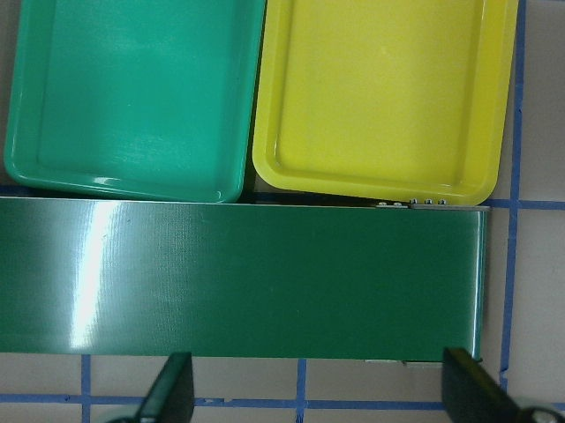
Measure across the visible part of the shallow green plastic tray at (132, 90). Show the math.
Actual size ≈ 24.9 cm
Edges: (14, 78), (251, 105)
Size in pixels = √((251 − 14)² + (105 − 78)²) = 239 px
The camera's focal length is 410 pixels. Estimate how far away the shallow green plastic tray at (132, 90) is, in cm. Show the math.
Distance from the camera = focal length × actual size ÷ size in pixels = 410 × 24.9 ÷ 239 = 42.7 cm
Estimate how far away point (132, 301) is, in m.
0.393
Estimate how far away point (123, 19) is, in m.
0.449
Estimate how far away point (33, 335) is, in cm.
39.2
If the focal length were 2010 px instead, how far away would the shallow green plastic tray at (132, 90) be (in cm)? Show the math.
Distance from the camera = focal length × actual size ÷ size in pixels = 2010 × 24.9 ÷ 239 = 209.4 cm
